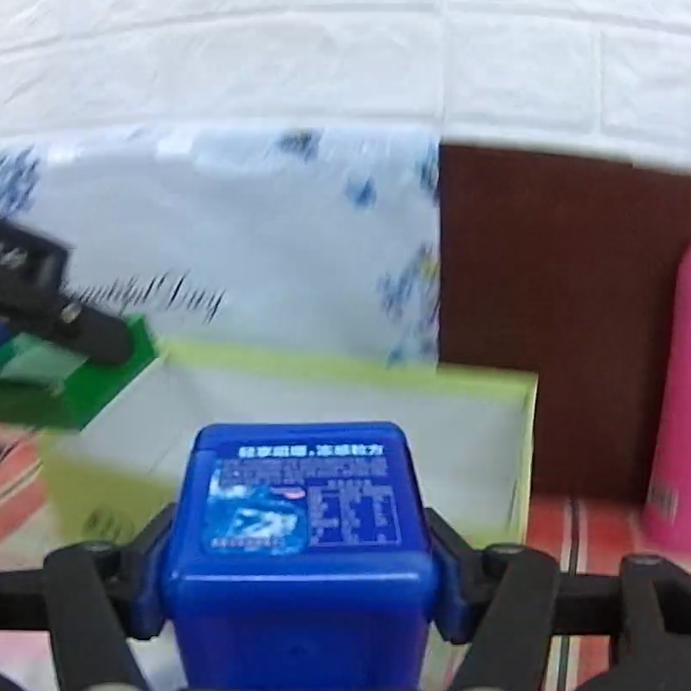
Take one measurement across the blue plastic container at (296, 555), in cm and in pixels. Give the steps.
True size ≈ 4.5 cm
Edges: (164, 560), (431, 557)
Apparent size = √((431 − 164)² + (560 − 557)²) = 267 px
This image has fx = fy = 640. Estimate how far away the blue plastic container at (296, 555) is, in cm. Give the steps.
Depth = focal length × true size / apparent size = 640 × 4.5 / 267 = 10.8 cm
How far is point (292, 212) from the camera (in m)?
0.42
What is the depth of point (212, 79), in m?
0.43
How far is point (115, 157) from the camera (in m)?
0.46
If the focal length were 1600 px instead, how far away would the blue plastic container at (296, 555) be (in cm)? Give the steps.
Depth = focal length × true size / apparent size = 1600 × 4.5 / 267 = 27.0 cm
